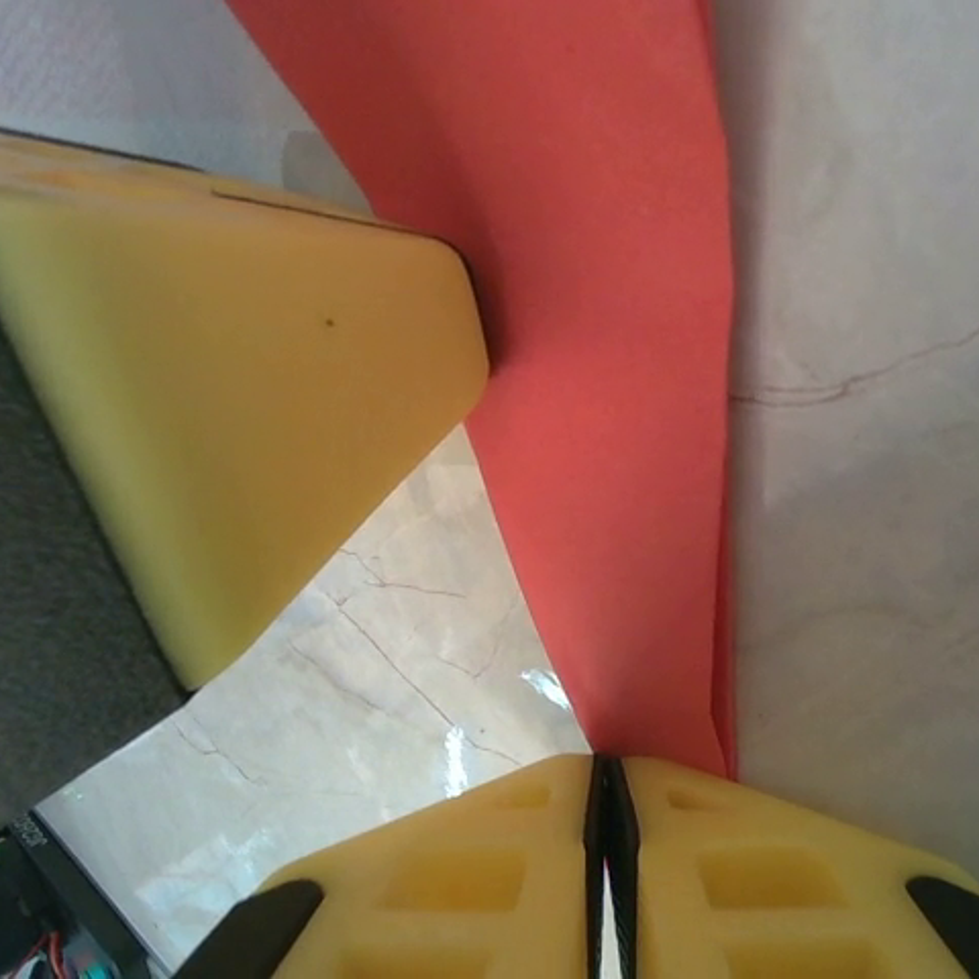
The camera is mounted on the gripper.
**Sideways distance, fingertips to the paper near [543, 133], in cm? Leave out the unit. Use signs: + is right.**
-0.6

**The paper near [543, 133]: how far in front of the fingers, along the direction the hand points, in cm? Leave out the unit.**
0.6

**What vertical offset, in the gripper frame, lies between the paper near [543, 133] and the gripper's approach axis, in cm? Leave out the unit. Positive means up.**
7.0

